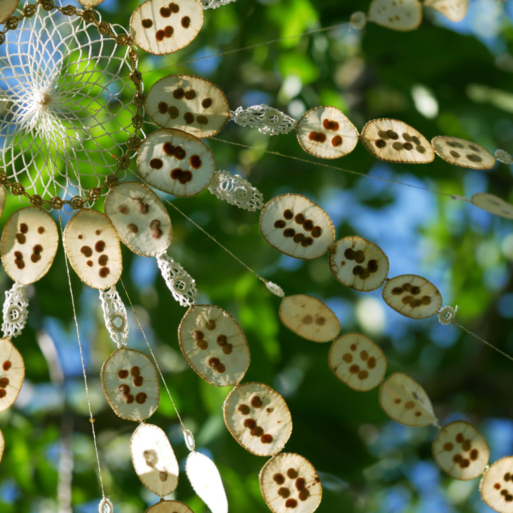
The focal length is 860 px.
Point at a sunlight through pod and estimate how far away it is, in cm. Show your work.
Position in the image: (188, 104)
Edges: (148, 94), (229, 115)
Size in pixels = sqrt((229 - 148)**2 + (115 - 94)**2) = 84 px
Physical size ~ 4.4 cm
Distance from the camera = focal length * physical size / size in pixels = 860 * 4.4 / 84 = 45.0 cm
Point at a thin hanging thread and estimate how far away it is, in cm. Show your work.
Position in the image: (81, 360)
Edges: (59, 212), (104, 495)
Size in pixels = sqrt((104 - 59)**2 + (495 - 212)**2) = 287 px
Physical size ~ 14.7 cm
Distance from the camera = focal length * physical size / size in pixels = 860 * 14.7 / 287 = 44.0 cm
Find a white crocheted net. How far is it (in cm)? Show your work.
Position in the image: (263, 119)
Edges: (230, 112), (295, 125)
Size in pixels = sqrt((295 - 230)**2 + (125 - 112)**2) = 66 px
Physical size ~ 3.5 cm
Distance from the camera = focal length * physical size / size in pixels = 860 * 3.5 / 66 = 45.6 cm
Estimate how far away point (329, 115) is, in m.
0.452
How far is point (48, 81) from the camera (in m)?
0.454
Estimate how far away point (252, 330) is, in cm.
57.1
